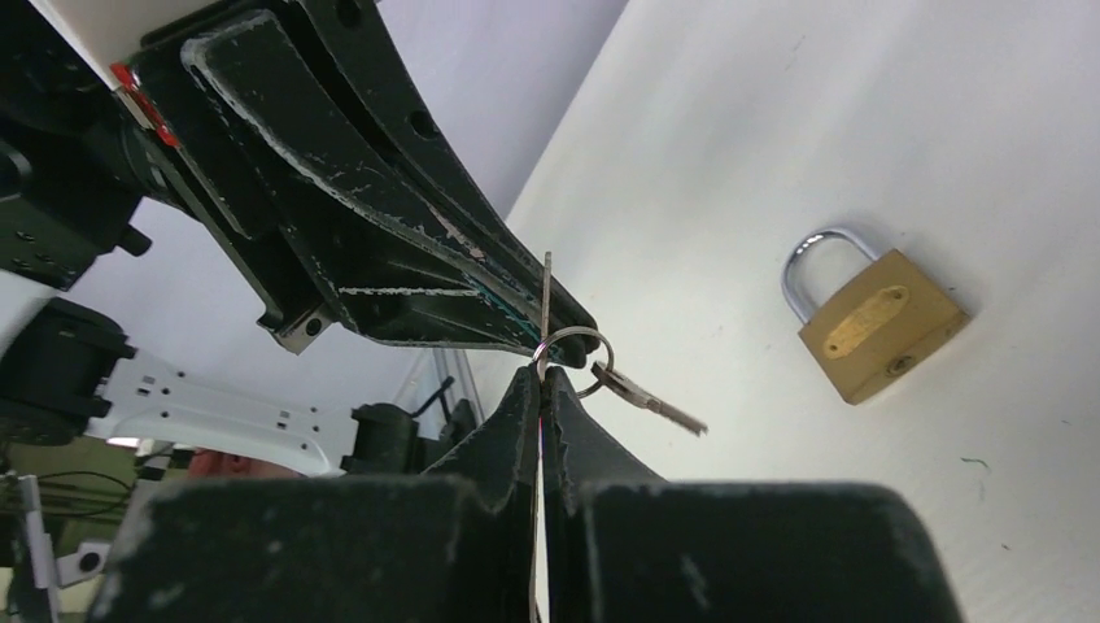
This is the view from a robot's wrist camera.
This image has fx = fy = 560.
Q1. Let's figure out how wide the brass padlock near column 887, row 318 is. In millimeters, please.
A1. Best guess: 64 mm.

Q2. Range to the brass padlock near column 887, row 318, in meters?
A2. The brass padlock near column 887, row 318 sits about 0.272 m away.

